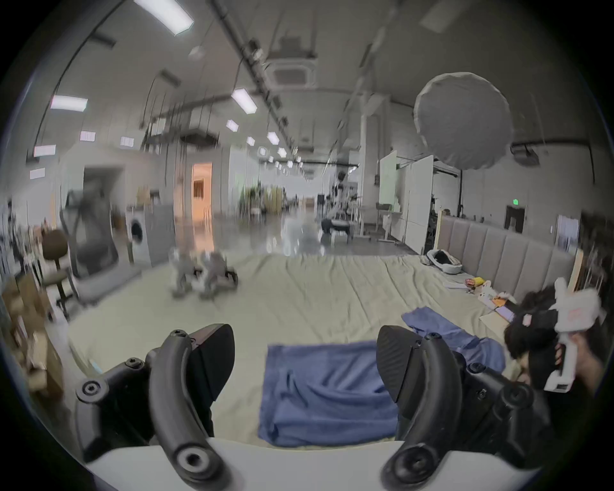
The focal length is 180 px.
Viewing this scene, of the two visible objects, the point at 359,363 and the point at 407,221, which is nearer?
the point at 359,363

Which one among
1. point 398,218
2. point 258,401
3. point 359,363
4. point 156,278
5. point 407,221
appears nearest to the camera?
point 258,401

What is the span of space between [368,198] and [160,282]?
6.110 m

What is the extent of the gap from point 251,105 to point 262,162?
3.466 metres

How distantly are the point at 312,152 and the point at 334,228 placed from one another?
189.26 inches

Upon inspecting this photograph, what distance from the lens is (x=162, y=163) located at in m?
5.319

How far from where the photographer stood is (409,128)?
5520mm

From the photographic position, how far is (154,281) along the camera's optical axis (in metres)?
0.709

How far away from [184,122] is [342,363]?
8359 mm

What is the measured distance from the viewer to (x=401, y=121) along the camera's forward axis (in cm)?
546.5

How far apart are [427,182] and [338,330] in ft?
10.196

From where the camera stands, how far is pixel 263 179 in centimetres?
724.9

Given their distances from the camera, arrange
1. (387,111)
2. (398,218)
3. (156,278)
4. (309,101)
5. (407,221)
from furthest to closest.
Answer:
(309,101) → (387,111) → (398,218) → (407,221) → (156,278)

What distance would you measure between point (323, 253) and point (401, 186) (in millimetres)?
2557

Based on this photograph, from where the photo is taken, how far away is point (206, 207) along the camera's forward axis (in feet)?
21.664

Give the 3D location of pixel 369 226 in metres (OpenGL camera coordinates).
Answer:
(2.033, 0.648, -5.653)

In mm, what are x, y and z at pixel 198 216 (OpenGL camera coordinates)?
(-4434, 1208, -6520)

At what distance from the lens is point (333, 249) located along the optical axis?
3361mm

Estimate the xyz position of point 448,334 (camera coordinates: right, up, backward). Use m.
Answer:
(0.469, -0.293, -0.435)

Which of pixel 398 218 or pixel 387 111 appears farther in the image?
pixel 387 111

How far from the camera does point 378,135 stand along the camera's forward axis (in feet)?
17.594

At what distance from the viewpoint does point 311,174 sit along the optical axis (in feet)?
24.030

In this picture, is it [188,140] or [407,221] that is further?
[188,140]
